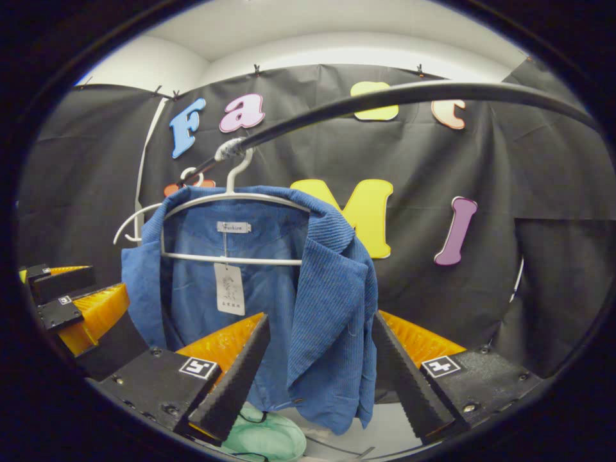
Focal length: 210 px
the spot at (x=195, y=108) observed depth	71 centimetres
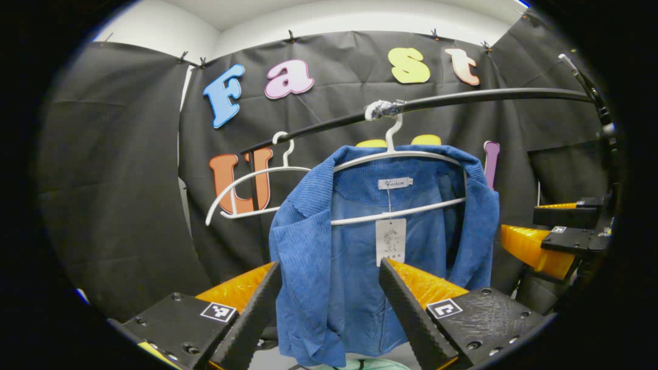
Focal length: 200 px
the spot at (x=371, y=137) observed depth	67 centimetres
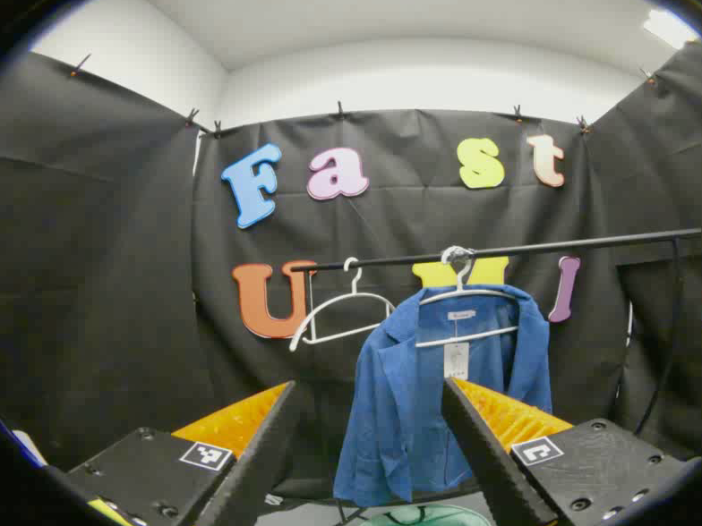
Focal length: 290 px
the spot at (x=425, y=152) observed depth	96 centimetres
